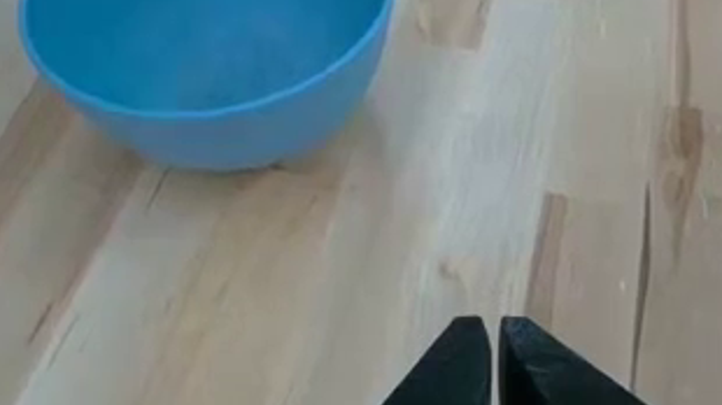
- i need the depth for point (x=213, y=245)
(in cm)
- 32.5 centimeters
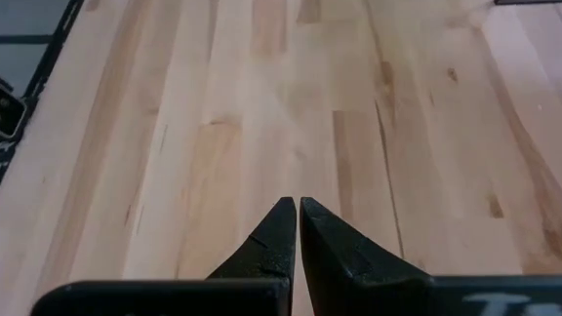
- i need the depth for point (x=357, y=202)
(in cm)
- 27.1 centimeters
